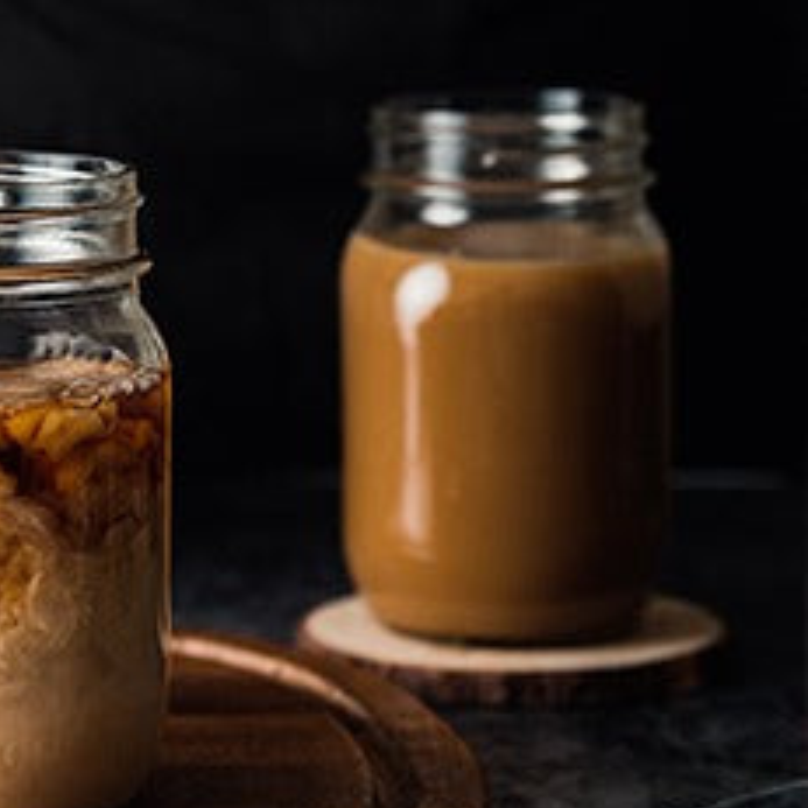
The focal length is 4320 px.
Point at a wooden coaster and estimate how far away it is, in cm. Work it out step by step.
Position in the image: (526, 666)
Endpoints: (302, 645), (701, 662)
Size in the image = sqrt((701 - 302)^2 + (662 - 645)^2) = 399 px
True size: about 9.4 cm
Depth = focal length * true size / size in the image = 4320 * 9.4 / 399 = 101.8 cm
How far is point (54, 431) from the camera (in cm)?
86.9
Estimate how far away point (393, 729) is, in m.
0.94
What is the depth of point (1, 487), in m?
0.87
